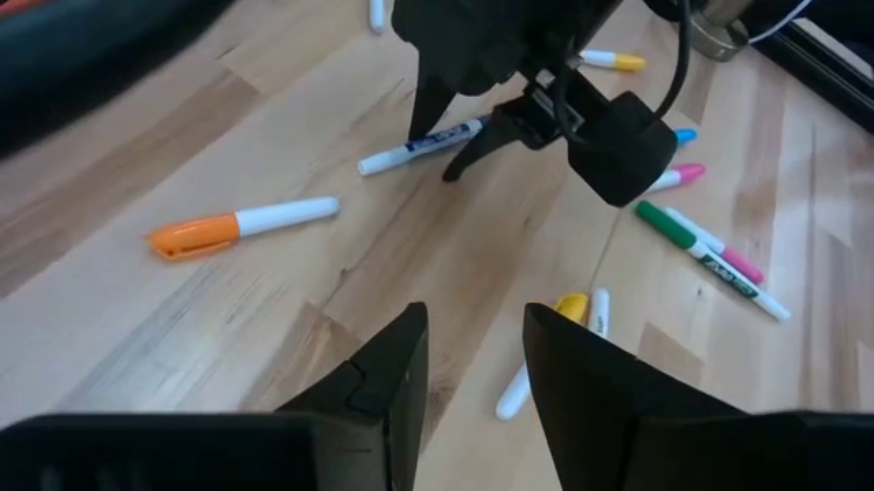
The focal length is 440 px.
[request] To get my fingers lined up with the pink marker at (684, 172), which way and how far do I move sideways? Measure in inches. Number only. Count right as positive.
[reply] 7.1
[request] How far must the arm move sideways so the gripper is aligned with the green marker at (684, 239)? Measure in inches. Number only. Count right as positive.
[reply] 6.4
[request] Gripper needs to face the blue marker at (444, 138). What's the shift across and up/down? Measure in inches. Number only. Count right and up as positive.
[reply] -0.3, 1.0
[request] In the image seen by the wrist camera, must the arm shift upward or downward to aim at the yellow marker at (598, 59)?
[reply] up
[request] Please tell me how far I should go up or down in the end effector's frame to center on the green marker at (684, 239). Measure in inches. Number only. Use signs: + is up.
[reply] -1.7
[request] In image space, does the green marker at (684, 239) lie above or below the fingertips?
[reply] above
